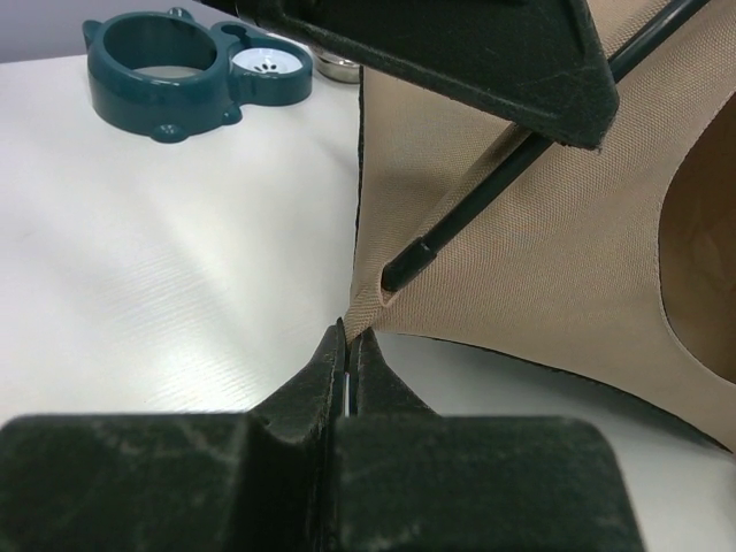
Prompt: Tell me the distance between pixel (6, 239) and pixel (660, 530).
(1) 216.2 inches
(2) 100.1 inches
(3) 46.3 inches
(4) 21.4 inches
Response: (4)

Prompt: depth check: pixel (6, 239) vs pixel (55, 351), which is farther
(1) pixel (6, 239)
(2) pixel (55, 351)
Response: (1)

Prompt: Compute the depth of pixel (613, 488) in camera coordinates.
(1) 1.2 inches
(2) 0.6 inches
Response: (1)

